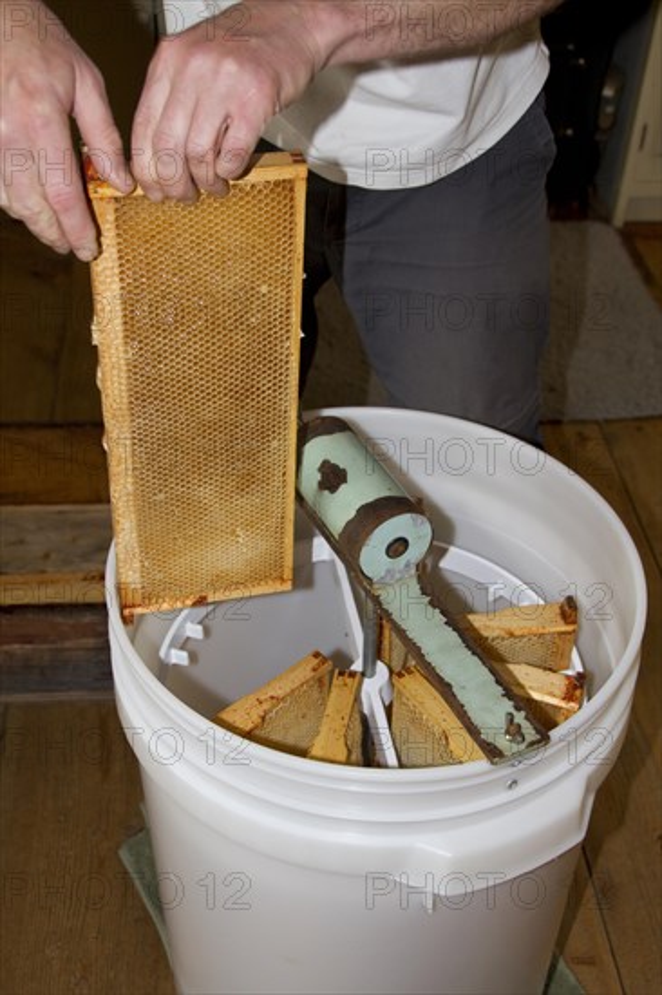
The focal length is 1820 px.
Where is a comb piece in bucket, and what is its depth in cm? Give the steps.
Position in the image: (201, 386)
Opposite edges: (194, 603), (205, 194)
Apparent size = √((205 − 194)² + (603 − 194)²) = 409 px
Actual size ≈ 39.0 cm
Distance from the camera = focal length × actual size ÷ apparent size = 1820 × 39.0 ÷ 409 = 173.5 cm
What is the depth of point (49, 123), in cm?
156.3
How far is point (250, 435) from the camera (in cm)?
178.9
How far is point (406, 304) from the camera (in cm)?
217.6
